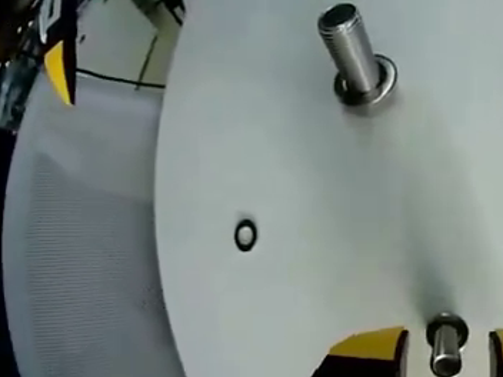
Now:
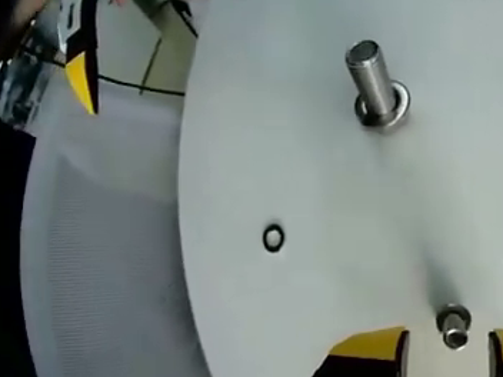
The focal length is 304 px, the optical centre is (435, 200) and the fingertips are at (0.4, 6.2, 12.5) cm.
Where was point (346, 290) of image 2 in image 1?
[326, 293]
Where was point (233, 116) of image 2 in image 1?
[211, 104]
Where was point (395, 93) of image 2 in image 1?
[380, 68]
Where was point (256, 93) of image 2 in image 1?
[235, 79]
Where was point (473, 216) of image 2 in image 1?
[471, 207]
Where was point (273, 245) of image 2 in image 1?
[245, 243]
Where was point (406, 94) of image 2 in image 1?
[393, 70]
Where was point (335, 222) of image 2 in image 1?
[313, 216]
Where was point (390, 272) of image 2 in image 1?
[375, 272]
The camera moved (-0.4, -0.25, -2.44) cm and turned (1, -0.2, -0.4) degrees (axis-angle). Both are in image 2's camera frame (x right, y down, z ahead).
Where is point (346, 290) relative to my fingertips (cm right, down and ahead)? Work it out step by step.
Same point in image 1: (326, 293)
Lens distortion: too large to triangulate
Estimated depth ≈ 17.2 cm
Right of the camera ≈ -5.4 cm
Down from the camera ≈ 5.4 cm
From the fingertips = (right, down, depth) - fingertips = (-5.4, 5.4, 17.2) - (0.4, 6.2, 12.5) = (-5.8, -0.8, 4.7) cm
If I closed now, would that point be between the fingertips? no
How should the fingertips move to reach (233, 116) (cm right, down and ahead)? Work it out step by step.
Same point in image 1: (211, 104)
Lens distortion: too large to triangulate
Estimated depth ≈ 21.3 cm
Right of the camera ≈ -17.4 cm
Down from the camera ≈ -7.3 cm
From the fingertips = (right, down, depth) - fingertips = (-17.4, -7.3, 21.3) - (0.4, 6.2, 12.5) = (-17.8, -13.5, 8.8) cm
If I closed now, would that point be between the fingertips? no
